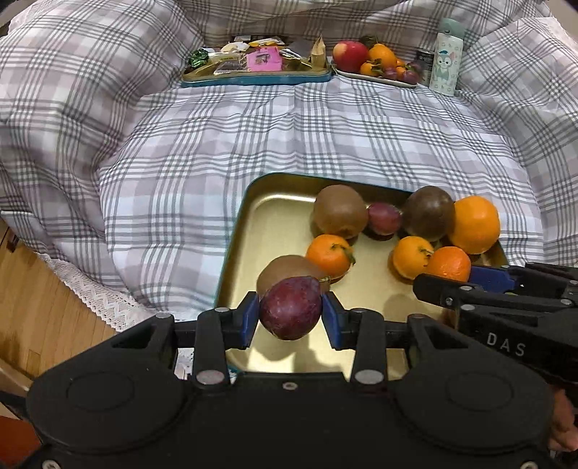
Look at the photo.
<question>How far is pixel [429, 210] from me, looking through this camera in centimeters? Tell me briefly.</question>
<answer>Approximately 25.2 cm.</answer>
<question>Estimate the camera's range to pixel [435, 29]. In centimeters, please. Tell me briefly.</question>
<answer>Around 42.6 cm.</answer>
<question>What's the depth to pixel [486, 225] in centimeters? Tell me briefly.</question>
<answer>24.0 cm, roughly.</answer>
